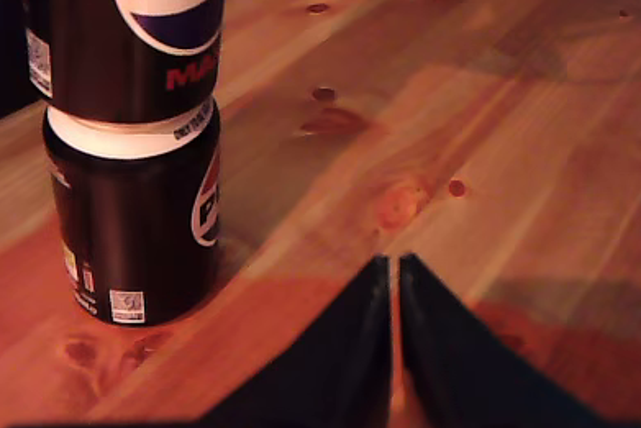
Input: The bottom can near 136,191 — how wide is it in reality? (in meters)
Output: Looks like 0.059 meters.
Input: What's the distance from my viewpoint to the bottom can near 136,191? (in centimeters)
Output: 27.0 centimeters from the camera.
